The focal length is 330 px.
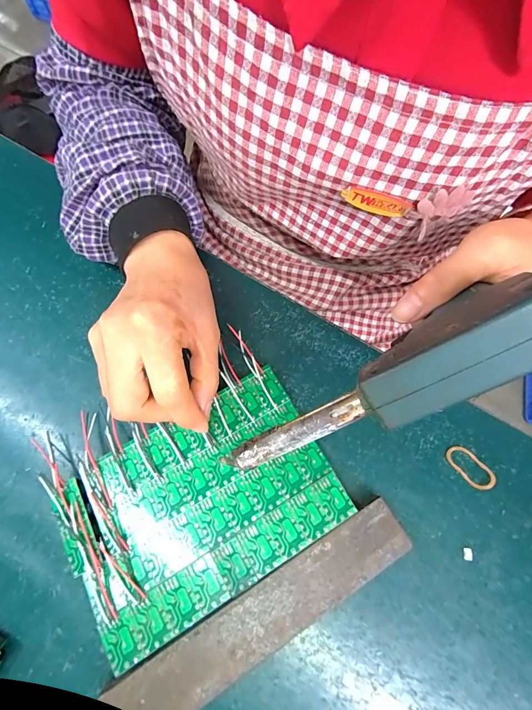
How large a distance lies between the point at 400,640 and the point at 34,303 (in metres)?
0.36

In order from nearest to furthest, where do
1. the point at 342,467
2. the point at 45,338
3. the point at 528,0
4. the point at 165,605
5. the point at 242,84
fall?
1. the point at 528,0
2. the point at 242,84
3. the point at 165,605
4. the point at 342,467
5. the point at 45,338

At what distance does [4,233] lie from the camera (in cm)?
30.6

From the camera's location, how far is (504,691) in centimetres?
19.6

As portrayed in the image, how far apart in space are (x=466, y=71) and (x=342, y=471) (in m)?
0.23

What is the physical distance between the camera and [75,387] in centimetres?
25.9

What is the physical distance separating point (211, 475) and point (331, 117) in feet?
0.74

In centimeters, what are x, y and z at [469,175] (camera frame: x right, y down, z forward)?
(11.2, -9.9, 18.3)

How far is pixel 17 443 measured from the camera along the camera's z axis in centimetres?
24.3

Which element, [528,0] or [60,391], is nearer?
[528,0]

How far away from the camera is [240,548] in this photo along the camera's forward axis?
0.21 metres

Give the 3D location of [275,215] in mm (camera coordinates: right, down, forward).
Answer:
(7, -112, 267)

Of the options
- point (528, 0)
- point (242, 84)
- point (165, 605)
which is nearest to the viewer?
point (528, 0)

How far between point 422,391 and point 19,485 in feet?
0.88

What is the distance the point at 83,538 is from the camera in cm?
21.1

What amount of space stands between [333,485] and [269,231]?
0.24 m

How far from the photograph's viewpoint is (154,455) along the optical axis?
0.23 m

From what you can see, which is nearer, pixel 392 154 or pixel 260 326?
pixel 392 154

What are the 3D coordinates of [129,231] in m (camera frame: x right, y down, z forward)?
(-0.102, -0.092, 0.248)

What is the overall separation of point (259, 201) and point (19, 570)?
12.14 inches

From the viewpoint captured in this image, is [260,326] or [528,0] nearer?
[528,0]

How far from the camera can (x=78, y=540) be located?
0.21 m

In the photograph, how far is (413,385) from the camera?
0.14 meters
